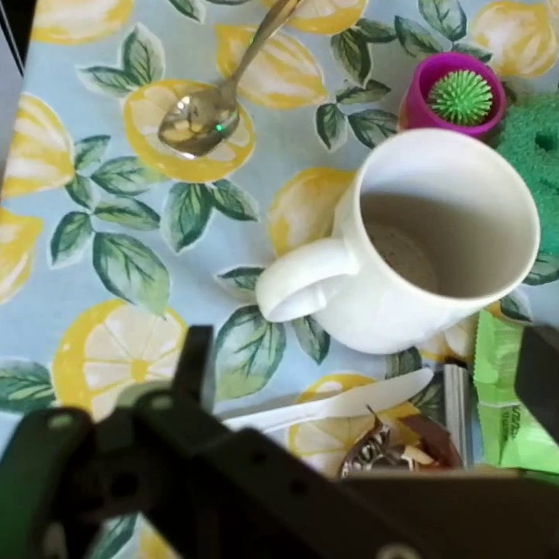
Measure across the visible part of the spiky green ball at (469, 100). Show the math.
Real size ≈ 3.7 cm
Edges: (435, 83), (489, 110)
Size in the image = √((489 - 435)² + (110 - 83)²) = 60 px
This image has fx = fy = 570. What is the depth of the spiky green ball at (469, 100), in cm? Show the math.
Depth = focal length · real size / size in the image = 570 · 3.7 / 60 = 35.1 cm
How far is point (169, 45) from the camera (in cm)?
36.4
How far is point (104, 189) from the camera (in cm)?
32.2
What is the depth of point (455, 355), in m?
0.320
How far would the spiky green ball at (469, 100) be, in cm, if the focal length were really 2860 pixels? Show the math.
Depth = focal length · real size / size in the image = 2860 · 3.7 / 60 = 176.4 cm
